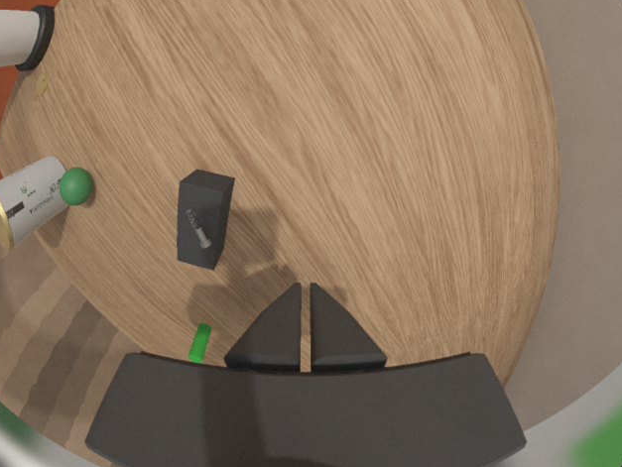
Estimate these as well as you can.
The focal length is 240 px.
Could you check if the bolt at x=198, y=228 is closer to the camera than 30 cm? yes
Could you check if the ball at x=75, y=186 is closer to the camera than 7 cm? no
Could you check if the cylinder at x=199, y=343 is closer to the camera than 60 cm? yes
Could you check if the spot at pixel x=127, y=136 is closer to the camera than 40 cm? yes
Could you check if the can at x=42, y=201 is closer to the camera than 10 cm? no
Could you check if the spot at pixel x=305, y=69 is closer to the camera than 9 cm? no
